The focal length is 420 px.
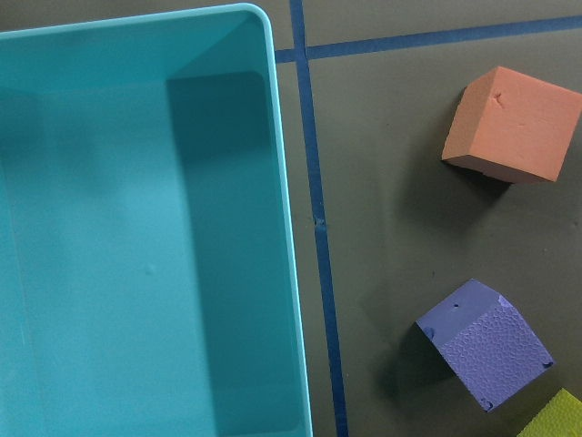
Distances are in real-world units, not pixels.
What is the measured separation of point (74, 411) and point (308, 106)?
1.078 ft

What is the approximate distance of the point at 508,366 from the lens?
298 mm

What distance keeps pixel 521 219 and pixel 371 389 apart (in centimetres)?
18.9

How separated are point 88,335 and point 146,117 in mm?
190

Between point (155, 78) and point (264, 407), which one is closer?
point (155, 78)

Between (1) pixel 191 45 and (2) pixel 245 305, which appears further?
(2) pixel 245 305

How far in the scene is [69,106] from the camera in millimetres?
341

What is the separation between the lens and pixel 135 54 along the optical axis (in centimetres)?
28.1

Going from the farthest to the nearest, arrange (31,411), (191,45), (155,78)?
1. (31,411)
2. (155,78)
3. (191,45)

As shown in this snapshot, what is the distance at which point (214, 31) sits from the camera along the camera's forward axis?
257 millimetres

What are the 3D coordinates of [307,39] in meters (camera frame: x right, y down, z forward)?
(0.013, -0.144, 0.336)

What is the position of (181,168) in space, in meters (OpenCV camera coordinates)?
(-0.090, -0.043, 0.345)

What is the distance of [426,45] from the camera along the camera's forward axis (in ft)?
1.10

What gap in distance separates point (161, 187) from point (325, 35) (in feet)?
0.59

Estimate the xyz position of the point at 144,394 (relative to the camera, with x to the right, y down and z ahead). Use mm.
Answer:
(-127, 150, 364)

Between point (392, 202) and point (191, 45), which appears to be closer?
point (191, 45)

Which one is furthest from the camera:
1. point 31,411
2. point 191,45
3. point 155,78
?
point 31,411

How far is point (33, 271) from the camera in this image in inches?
13.96

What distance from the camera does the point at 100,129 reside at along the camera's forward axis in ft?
1.12

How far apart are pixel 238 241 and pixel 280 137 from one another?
134mm

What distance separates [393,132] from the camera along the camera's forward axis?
0.34 m

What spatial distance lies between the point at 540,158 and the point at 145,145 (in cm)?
29.3

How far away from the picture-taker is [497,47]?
334 mm
